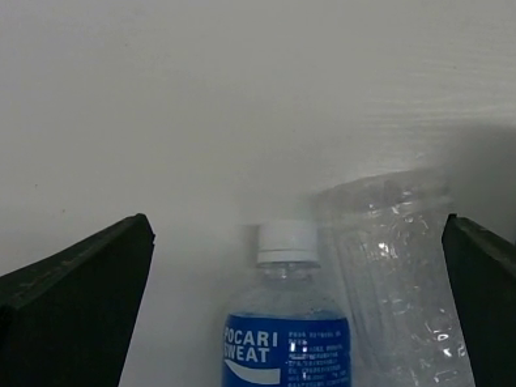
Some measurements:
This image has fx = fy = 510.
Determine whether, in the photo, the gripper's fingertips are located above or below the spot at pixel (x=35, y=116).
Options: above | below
below
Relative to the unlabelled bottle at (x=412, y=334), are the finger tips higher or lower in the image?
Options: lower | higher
higher
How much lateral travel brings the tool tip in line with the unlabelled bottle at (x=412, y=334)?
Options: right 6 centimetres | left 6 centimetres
right 6 centimetres
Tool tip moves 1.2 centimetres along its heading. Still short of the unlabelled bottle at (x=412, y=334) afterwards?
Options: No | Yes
Yes
